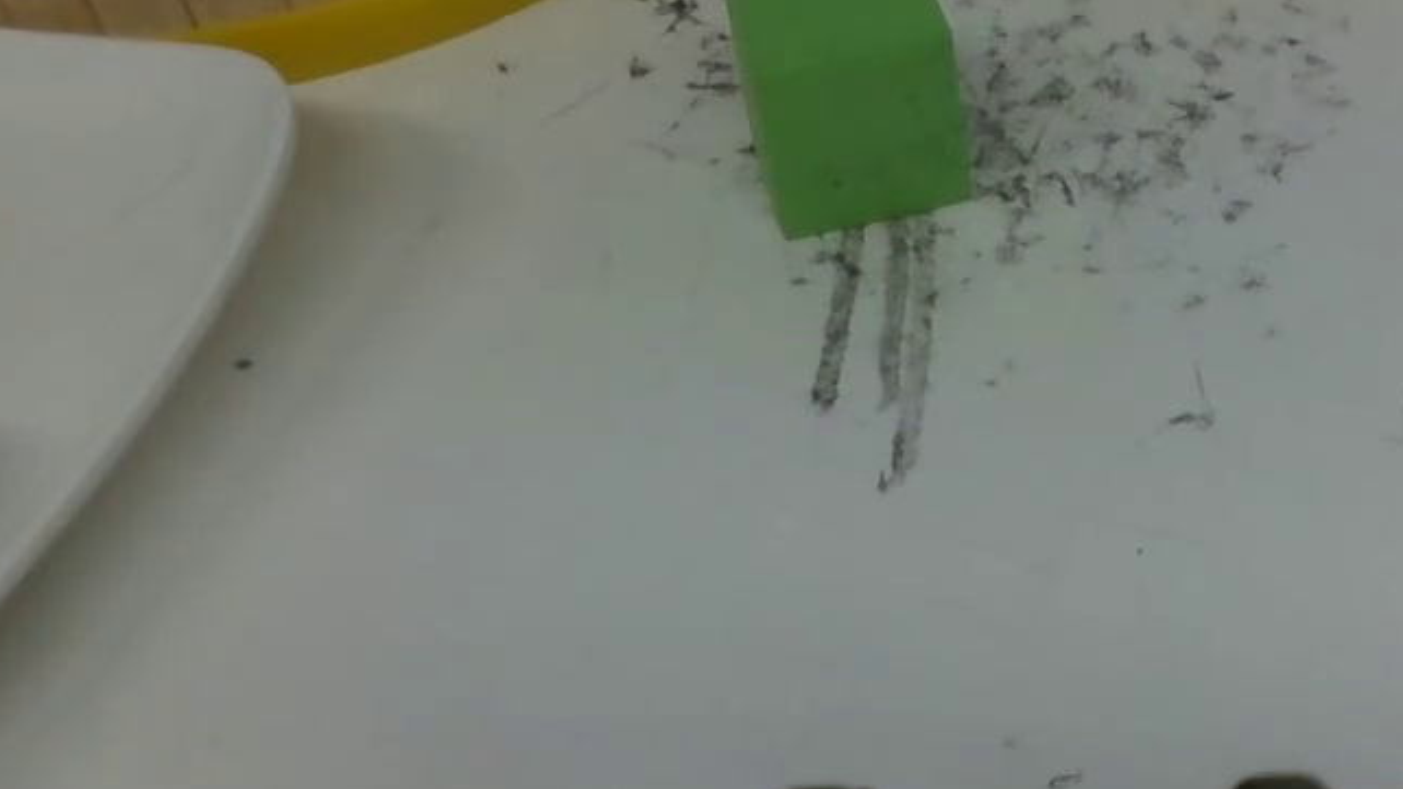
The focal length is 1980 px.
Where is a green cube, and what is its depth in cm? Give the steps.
Pixel: (842, 40)
Edges: (748, 111), (956, 69)
Span in pixels = sqrt((956 - 748)^2 + (111 - 69)^2) = 212 px
Real span ≈ 3.6 cm
Depth = focal length * real span / span in pixels = 1980 * 3.6 / 212 = 33.6 cm
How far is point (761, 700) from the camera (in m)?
0.28
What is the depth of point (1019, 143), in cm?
36.5
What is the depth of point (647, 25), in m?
0.41
